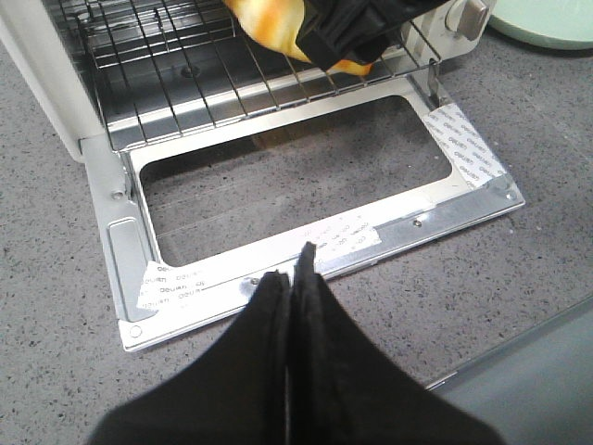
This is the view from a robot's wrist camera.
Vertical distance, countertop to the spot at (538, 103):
0mm.
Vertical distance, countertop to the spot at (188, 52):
40mm.
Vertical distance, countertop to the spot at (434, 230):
34mm.
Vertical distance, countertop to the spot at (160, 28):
42mm.
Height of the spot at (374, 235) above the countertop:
35mm.
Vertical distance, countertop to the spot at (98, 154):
41mm.
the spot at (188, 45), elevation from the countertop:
39mm.
